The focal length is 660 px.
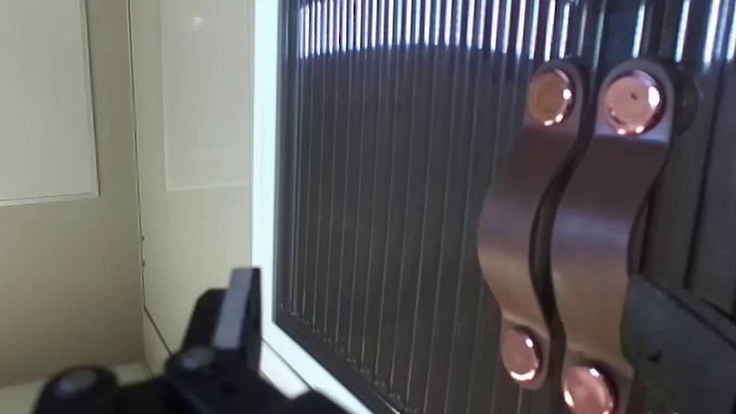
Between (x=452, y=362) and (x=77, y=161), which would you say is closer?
(x=452, y=362)

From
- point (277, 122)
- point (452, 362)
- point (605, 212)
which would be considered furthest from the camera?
point (277, 122)

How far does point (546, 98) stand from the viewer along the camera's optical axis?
0.18 metres

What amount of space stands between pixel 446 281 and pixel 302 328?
0.13 meters

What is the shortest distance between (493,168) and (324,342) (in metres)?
0.15

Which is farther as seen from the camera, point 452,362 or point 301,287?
point 301,287

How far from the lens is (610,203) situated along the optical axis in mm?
160

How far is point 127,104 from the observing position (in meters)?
2.52

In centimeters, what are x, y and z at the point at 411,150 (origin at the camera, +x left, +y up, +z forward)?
(-1.6, 2.1, 24.6)

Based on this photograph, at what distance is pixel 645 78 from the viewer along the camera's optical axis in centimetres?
15.8

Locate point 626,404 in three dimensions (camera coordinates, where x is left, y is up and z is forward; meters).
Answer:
(-0.063, -0.048, 0.168)

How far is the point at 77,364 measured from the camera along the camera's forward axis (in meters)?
2.76

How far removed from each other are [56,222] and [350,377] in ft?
8.39

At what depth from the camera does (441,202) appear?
0.770 feet

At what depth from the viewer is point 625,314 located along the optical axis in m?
0.17

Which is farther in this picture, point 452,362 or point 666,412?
point 452,362

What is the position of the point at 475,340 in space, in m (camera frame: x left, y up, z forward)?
(-0.036, -0.045, 0.225)

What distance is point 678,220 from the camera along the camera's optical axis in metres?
0.16

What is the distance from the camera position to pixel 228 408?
10.1cm

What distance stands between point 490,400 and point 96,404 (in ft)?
0.50

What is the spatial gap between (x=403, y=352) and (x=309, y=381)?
0.09 metres

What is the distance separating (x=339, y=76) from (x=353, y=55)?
1.3cm

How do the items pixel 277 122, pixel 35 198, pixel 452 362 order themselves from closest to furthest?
pixel 452 362 → pixel 277 122 → pixel 35 198
